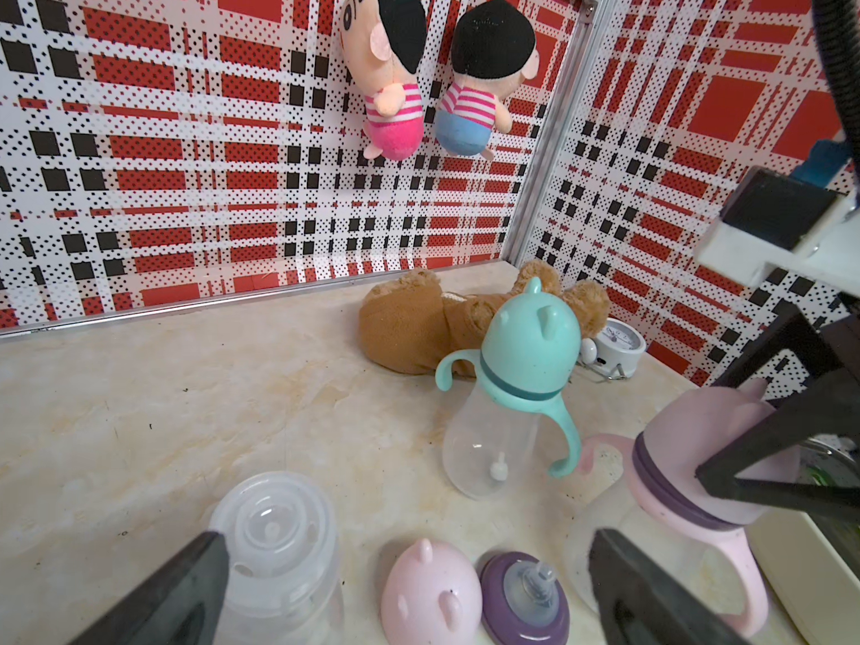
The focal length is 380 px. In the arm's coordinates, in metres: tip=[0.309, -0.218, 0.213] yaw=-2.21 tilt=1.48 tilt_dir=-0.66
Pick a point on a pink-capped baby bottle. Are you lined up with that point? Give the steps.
Pink-capped baby bottle: at (692, 469)
Spot straight below the gripper: below the picture
Error right in the picture ≈ 0.175 m
Error up in the picture ≈ 0.090 m
Picture right, in the arm's axes = (cos(yaw), sin(yaw)) = (cos(-2.21), sin(-2.21)) = (-0.597, -0.803)
Picture up, in the arm's axes = (-sin(yaw), cos(yaw)) = (0.803, -0.597)
Move = error right × picture right + error up × picture up = 0.175 × (-0.597, -0.803) + 0.090 × (0.803, -0.597) = (-0.032, -0.194) m
Goal = tip + move = (0.309, -0.218) + (-0.032, -0.194) = (0.277, -0.412) m
Length of the move = √((-0.032)² + (-0.194)²) = 0.197 m
Lined up (within 0.02 m)? 0.197 ≥ 0.02, so no
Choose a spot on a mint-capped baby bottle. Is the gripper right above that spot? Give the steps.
Mint-capped baby bottle: at (528, 352)
Spot straight below the gripper: below the picture
Error right in the picture ≈ 0.094 m
Error up in the picture ≈ 0.163 m
Picture right, in the arm's axes = (cos(yaw), sin(yaw)) = (cos(-2.21), sin(-2.21)) = (-0.597, -0.803)
Picture up, in the arm's axes = (-sin(yaw), cos(yaw)) = (0.803, -0.597)
Move = error right × picture right + error up × picture up = 0.094 × (-0.597, -0.803) + 0.163 × (0.803, -0.597) = (0.075, -0.173) m
Goal = tip + move = (0.309, -0.218) + (0.075, -0.173) = (0.384, -0.391) m
Length of the move = √(0.075² + (-0.173)²) = 0.189 m
Lined up (within 0.02 m)? 0.189 ≥ 0.02, so no
